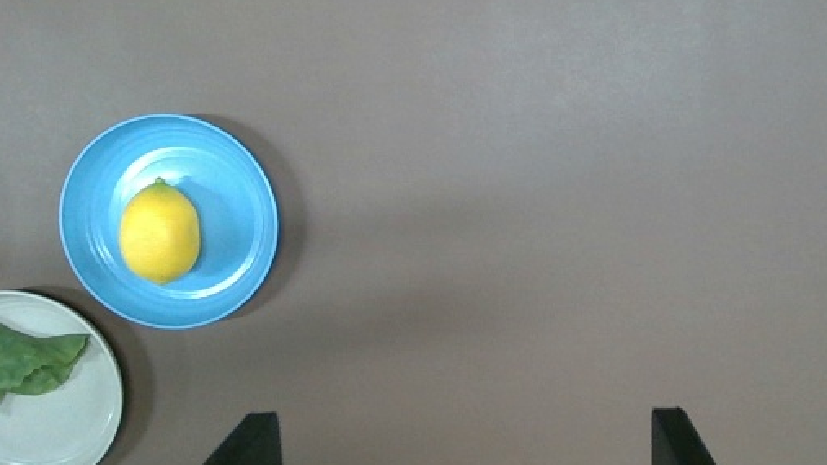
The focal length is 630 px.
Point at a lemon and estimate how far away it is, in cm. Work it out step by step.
Location: (159, 235)
Edge pixels: (128, 267), (190, 204)
Apparent span = sqrt((190 - 128)^2 + (267 - 204)^2) = 88 px
True span ≈ 7.2 cm
Depth = focal length * true span / apparent span = 630 * 7.2 / 88 = 51.5 cm
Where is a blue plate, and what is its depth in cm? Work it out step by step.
Location: (181, 149)
Edge pixels: (90, 143), (246, 299)
Apparent span = sqrt((246 - 90)^2 + (299 - 143)^2) = 221 px
True span ≈ 19.8 cm
Depth = focal length * true span / apparent span = 630 * 19.8 / 221 = 56.4 cm
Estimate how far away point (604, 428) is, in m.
0.62
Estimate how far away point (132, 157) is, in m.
0.58
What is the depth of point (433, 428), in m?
0.62
